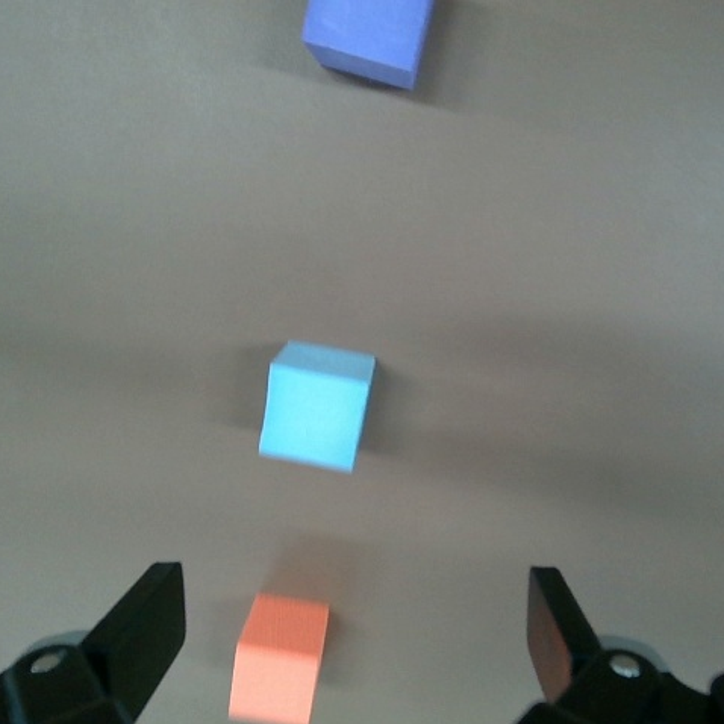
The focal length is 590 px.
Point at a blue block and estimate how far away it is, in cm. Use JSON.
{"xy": [314, 405], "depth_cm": 35.9}
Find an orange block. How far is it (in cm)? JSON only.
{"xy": [280, 653], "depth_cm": 42.0}
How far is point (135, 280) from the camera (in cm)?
40.0
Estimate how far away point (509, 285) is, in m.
0.397
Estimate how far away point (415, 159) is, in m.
0.375
